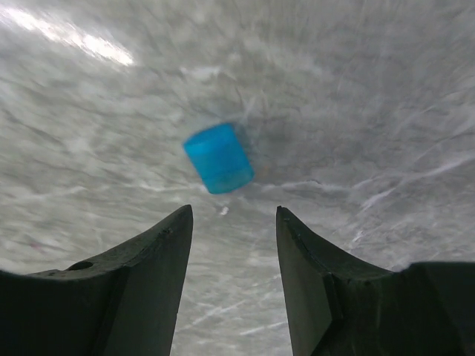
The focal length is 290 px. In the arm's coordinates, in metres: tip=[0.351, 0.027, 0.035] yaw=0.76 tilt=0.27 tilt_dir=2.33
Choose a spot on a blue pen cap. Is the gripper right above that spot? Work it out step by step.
Blue pen cap: at (215, 151)
Spot straight below the gripper: (234, 185)
Error right in the image: about -0.008 m
Error up in the image: about 0.030 m
Image right, in the arm's axes = (cos(yaw), sin(yaw)) = (cos(0.76), sin(0.76)) = (0.725, 0.689)
Image up, in the arm's axes = (-sin(yaw), cos(yaw)) = (-0.689, 0.725)
Move = error right * image right + error up * image up = -0.008 * (0.725, 0.689) + 0.030 * (-0.689, 0.725) = (-0.026, 0.016) m
New position = tip + move = (0.351, 0.027) + (-0.026, 0.016) = (0.325, 0.043) m
Length of the move = sqrt((-0.026)^2 + 0.016^2) = 0.031 m
Lined up (within 0.02 m)? 0.031 >= 0.02, so no
